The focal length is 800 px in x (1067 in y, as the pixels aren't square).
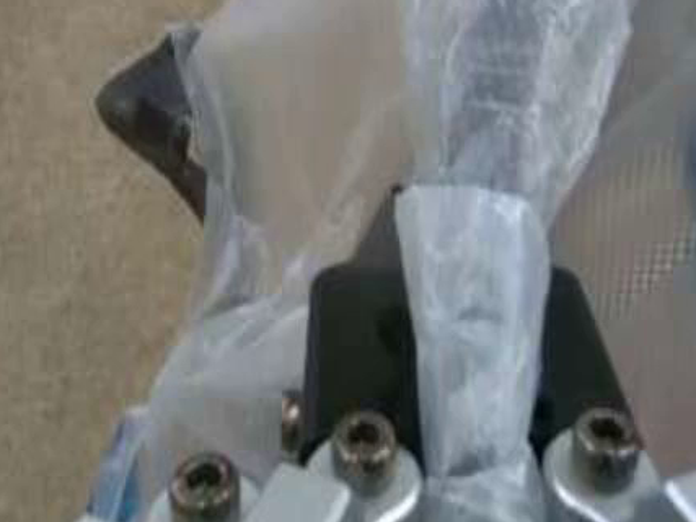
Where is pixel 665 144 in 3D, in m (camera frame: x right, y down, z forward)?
(0.085, -0.023, 0.212)

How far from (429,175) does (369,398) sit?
0.080ft

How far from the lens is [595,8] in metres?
0.11

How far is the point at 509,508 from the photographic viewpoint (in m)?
0.10

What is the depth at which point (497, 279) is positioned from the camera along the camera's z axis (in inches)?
4.08

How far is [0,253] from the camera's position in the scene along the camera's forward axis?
0.45 metres

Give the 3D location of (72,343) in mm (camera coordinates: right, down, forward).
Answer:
(-146, 33, 428)

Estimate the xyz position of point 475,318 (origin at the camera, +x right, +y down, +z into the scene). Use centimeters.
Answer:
(1.6, 0.6, 10.2)

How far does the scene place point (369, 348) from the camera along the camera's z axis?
0.11 meters

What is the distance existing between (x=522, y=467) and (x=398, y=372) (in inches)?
0.78

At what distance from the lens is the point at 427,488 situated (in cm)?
9.8

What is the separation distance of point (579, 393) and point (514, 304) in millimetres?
15

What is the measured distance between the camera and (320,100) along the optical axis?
16.8 cm

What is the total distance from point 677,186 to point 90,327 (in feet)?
1.04

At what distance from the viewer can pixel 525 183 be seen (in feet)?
0.35

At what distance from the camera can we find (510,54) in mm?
108
